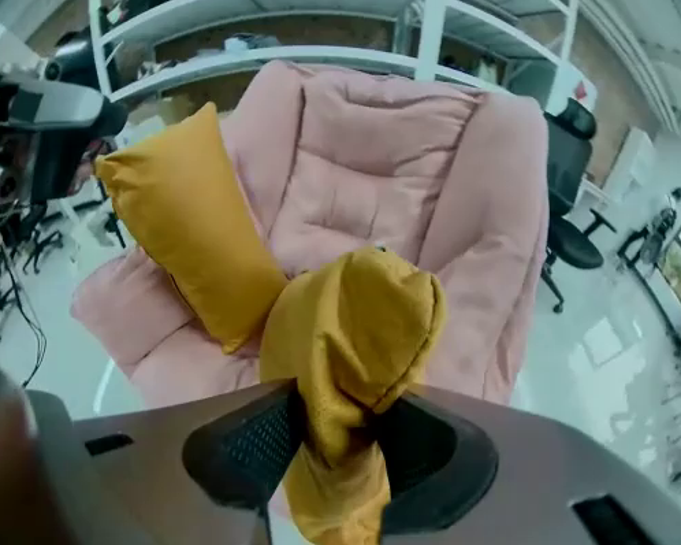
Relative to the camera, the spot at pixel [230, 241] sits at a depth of 26.4 cm.
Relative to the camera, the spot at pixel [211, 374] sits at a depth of 30.0 cm.
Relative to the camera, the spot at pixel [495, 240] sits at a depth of 24.4 cm.
